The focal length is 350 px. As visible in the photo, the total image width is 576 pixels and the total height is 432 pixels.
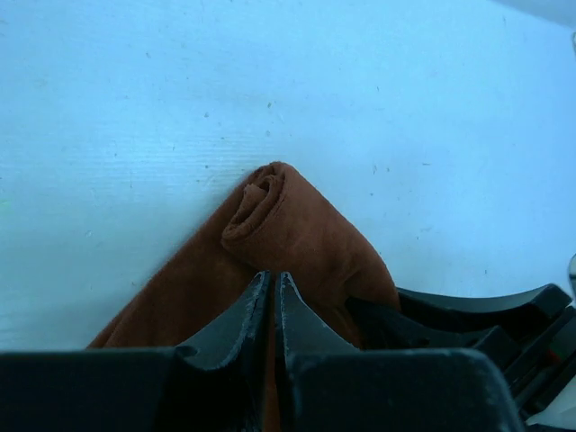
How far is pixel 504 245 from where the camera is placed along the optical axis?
38.8 cm

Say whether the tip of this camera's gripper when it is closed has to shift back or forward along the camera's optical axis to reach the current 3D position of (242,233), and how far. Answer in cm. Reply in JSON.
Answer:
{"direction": "forward", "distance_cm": 3.9}

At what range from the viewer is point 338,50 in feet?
0.861

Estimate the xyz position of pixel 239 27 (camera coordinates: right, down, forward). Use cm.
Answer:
(-3.5, -12.2, 22.2)

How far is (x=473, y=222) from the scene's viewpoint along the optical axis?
14.01 inches

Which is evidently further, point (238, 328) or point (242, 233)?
point (242, 233)

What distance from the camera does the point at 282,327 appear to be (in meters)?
0.087

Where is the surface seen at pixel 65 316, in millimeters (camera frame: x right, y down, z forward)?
(-116, 50, 177)

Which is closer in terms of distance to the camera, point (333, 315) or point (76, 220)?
point (76, 220)

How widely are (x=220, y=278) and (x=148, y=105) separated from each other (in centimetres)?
10.5

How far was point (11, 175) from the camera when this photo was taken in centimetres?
16.5

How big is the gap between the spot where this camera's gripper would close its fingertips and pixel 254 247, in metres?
0.043

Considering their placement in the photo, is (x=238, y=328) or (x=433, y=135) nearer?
(x=238, y=328)

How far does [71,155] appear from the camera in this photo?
17.7cm

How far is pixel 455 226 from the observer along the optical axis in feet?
1.118

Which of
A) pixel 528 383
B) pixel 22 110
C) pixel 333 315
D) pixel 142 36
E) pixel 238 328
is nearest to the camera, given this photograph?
pixel 238 328

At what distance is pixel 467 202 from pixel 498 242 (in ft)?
0.239

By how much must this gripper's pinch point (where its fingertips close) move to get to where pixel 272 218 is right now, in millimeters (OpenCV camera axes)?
(-3, -25, 37)

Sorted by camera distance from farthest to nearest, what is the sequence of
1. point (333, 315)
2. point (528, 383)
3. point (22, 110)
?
point (333, 315), point (22, 110), point (528, 383)

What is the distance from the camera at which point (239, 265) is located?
20.3cm

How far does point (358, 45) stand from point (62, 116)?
21.1cm

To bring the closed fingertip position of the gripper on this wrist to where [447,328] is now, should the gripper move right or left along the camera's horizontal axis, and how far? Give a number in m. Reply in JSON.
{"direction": "right", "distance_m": 0.093}

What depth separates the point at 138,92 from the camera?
0.631 feet

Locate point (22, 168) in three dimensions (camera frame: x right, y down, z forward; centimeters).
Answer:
(-13.1, -2.4, 16.7)

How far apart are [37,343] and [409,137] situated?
0.294 meters

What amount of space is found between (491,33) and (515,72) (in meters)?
0.058

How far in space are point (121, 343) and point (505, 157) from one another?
404mm
